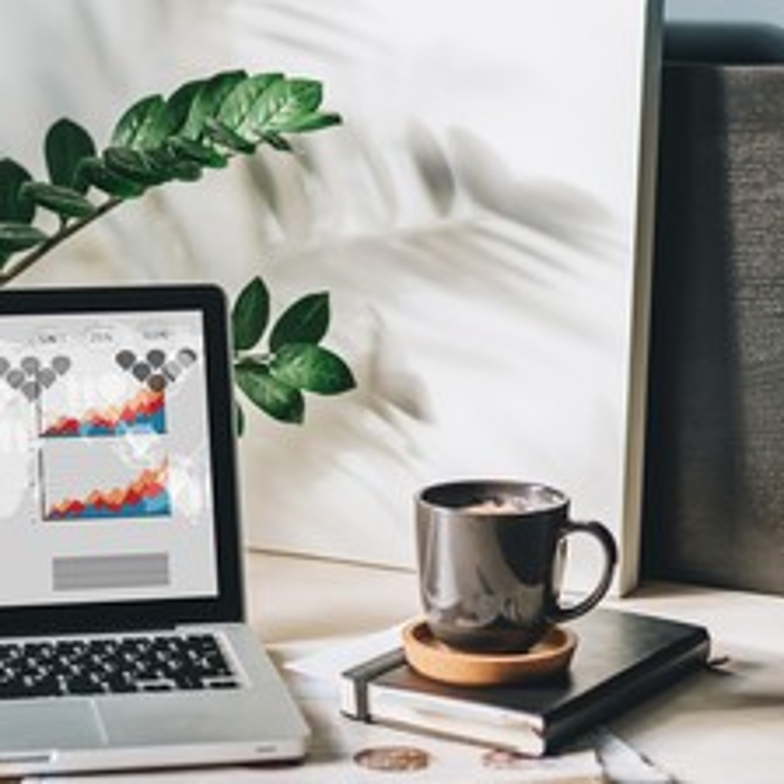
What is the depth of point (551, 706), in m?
1.228
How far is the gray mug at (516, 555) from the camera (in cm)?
123.5
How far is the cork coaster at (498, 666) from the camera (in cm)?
122.9
